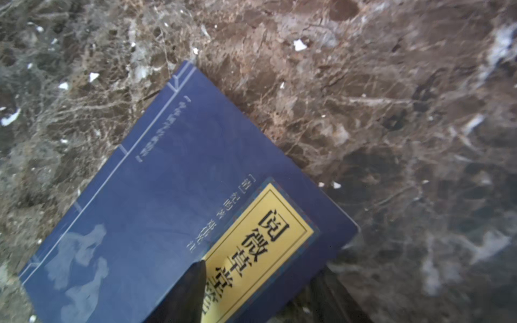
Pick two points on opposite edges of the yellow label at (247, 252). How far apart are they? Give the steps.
Physical span ≈ 6.1 cm
Edges: (203, 298), (292, 207)
Span in pixels = √((292 − 203)² + (298 − 207)²) = 127 px
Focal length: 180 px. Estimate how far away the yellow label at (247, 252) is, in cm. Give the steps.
Depth = focal length × physical span / span in pixels = 180 × 6.1 / 127 = 8.6 cm
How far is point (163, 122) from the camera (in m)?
0.111
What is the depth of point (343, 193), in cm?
9.7
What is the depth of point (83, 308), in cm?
11.4
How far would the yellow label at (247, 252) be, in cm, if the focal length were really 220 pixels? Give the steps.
Depth = focal length × physical span / span in pixels = 220 × 6.1 / 127 = 10.6 cm
